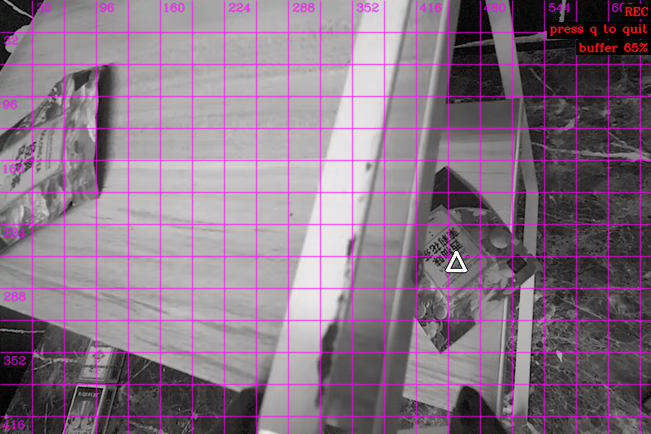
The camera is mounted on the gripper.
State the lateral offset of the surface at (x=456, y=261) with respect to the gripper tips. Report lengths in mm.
64 to the right
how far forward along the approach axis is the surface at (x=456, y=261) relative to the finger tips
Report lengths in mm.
141
